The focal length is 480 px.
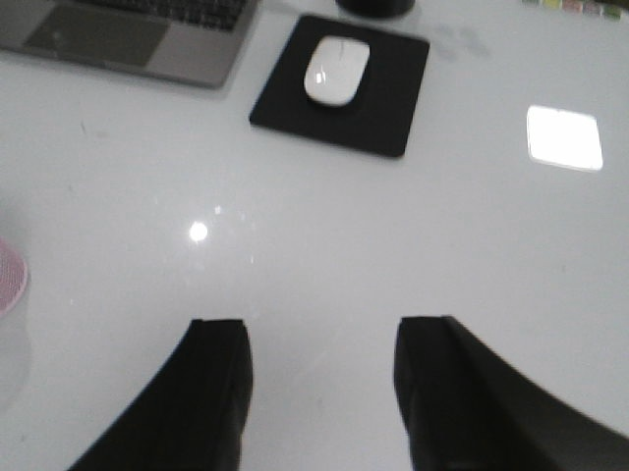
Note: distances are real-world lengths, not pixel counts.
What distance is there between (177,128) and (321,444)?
1.050 feet

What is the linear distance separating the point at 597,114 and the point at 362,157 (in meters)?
0.28

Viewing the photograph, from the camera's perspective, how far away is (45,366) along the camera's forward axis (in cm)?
35.2

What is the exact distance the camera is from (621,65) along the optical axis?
1.935 feet

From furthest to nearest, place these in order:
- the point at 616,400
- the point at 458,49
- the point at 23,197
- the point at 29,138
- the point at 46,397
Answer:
the point at 458,49, the point at 29,138, the point at 23,197, the point at 616,400, the point at 46,397

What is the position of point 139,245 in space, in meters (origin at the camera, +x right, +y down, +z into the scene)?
(-0.145, 0.018, 0.409)

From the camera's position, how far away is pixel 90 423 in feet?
1.10

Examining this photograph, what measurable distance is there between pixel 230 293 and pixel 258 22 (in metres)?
0.35

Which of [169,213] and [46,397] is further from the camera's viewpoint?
[169,213]

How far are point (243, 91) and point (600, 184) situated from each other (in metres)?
0.37

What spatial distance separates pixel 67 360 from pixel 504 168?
423mm

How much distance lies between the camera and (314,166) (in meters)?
0.47

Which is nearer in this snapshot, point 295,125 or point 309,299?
point 309,299

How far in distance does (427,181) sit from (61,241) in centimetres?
33.2

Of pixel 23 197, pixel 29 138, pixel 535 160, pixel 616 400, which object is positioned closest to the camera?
pixel 616 400

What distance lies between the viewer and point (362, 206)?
0.45m

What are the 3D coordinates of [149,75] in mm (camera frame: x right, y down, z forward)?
(-170, -157, 512)

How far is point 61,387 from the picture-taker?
34.6cm

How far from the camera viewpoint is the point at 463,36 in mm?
597

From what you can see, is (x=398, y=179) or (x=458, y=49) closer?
(x=398, y=179)

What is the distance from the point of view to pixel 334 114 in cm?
50.6

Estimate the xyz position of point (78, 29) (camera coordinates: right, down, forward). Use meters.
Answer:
(-0.256, -0.213, 0.536)

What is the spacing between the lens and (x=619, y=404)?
0.37 meters
